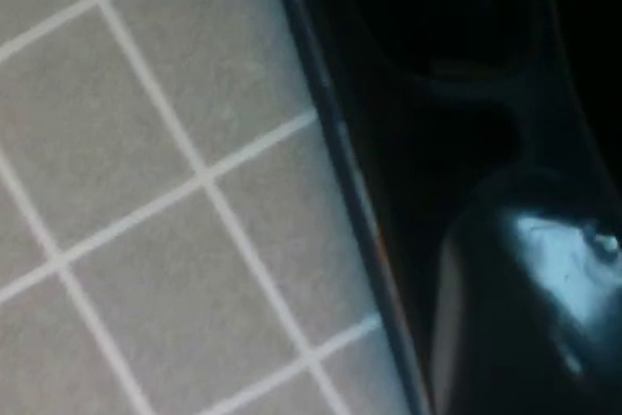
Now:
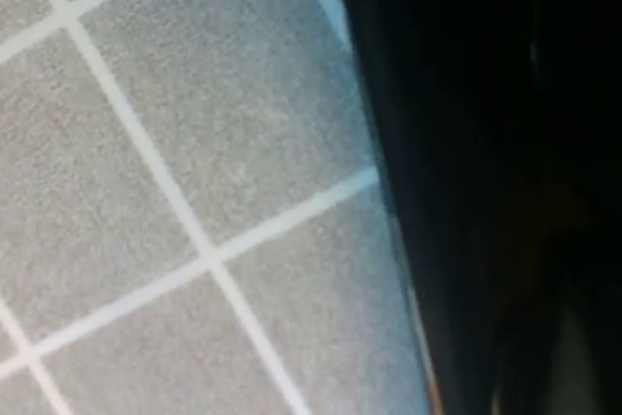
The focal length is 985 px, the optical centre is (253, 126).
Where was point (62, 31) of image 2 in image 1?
[95, 8]
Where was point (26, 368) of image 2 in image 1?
[56, 273]
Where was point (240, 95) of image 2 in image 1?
[227, 53]
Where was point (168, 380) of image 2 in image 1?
[170, 275]
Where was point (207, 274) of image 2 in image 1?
[201, 189]
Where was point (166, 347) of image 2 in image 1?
[169, 248]
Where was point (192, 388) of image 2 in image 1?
[189, 280]
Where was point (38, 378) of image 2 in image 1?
[64, 280]
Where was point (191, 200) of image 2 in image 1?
[190, 133]
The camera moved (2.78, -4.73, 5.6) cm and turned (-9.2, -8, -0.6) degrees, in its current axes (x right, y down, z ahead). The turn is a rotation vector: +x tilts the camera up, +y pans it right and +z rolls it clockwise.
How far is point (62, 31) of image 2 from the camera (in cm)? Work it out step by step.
In image 1: (95, 8)
Lens distortion: small
Corrected for the turn = (95, 8) rotated by (9.2, 8, 0.6) degrees = (233, -156)
Parallax in y = -156 - 31 = -187 px
Pixels from centre = -156 - 126 = -282 px
Depth = (focal length · move down - pixels from centre · move ahead) / parallax = (985 · (-4.73) - (-282) · 5.6) / (-187) = (-4659.05 - (-1579.2)) / (-187) = -3079.85 / (-187) = 16.5 cm
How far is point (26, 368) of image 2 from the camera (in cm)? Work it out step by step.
In image 1: (56, 273)
Lens distortion: small
Corrected for the turn = (56, 273) rotated by (9.2, 8, 0.6) degrees = (197, 111)
Parallax in y = 111 - 368 = -257 px
Pixels from centre = 111 - 126 = -15 px
Depth = (focal length · move down - pixels from centre · move ahead) / parallax = (985 · (-4.73) - (-15) · 5.6) / (-257) = (-4659.05 - (-84)) / (-257) = -4575.05 / (-257) = 17.8 cm
